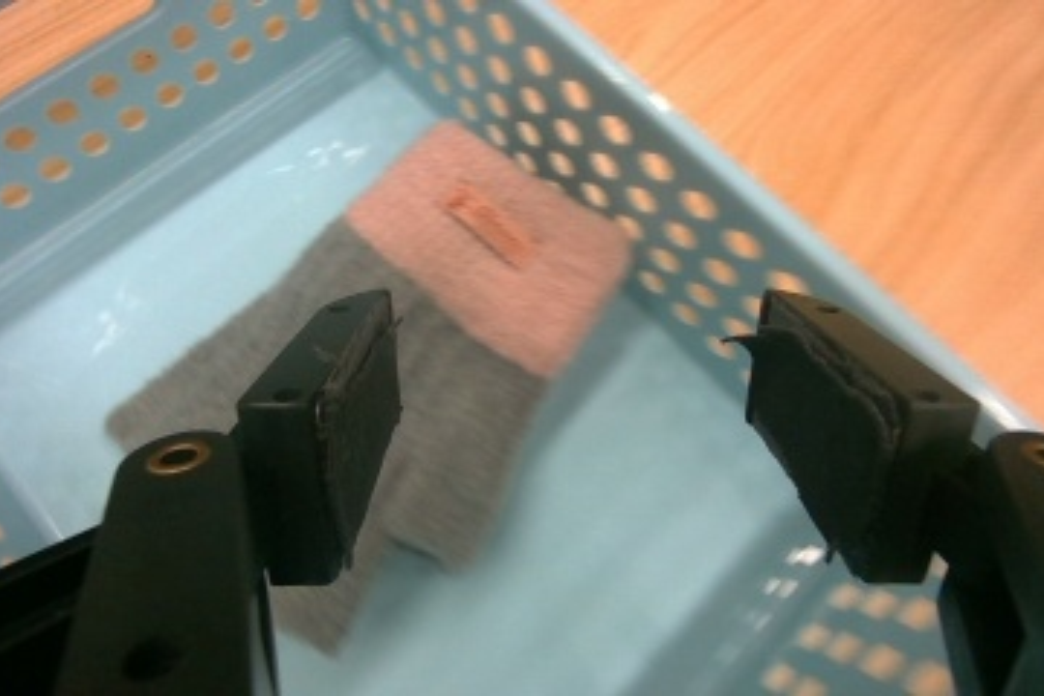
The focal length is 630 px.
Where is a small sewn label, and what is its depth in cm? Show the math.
Position in the image: (494, 227)
Edges: (450, 192), (531, 259)
Span in pixels = sqrt((531 - 450)^2 + (259 - 192)^2) = 105 px
Real span ≈ 3.6 cm
Depth = focal length * real span / span in pixels = 630 * 3.6 / 105 = 21.6 cm
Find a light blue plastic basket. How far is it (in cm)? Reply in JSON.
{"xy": [129, 195], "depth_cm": 23.1}
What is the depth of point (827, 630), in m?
0.177
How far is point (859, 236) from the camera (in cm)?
24.1
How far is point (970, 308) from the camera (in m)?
0.233
